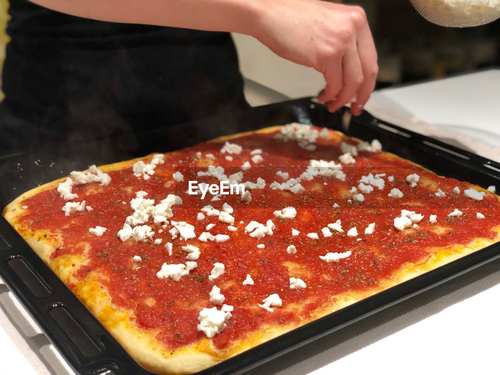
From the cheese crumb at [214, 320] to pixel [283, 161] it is 294 millimeters.
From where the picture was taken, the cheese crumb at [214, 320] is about 536 millimeters away.
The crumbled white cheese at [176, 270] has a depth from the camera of 585 millimeters.
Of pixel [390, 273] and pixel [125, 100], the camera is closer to pixel [390, 273].
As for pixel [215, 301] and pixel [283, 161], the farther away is pixel [283, 161].
